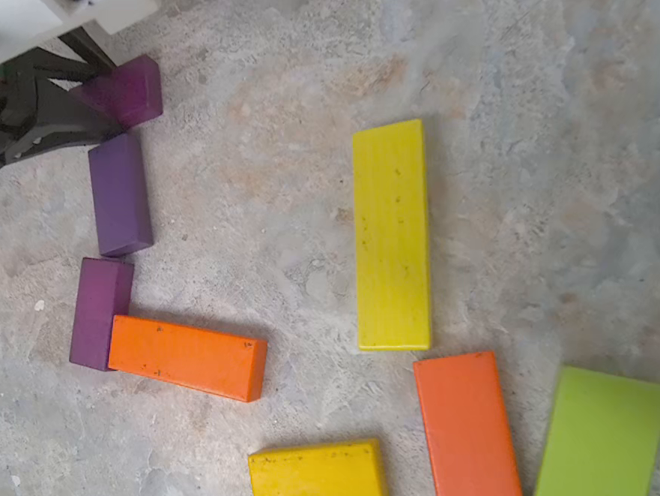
* **sensor-to-pixel 397,322 distance (mm):** 224
* **sensor-to-pixel 435,41 distance (mm):** 254
* **sensor-to-pixel 472,11 distance (mm):** 251
* **sensor-to-pixel 392,377 distance (mm):** 235
* **sensor-to-pixel 304,428 distance (mm):** 242
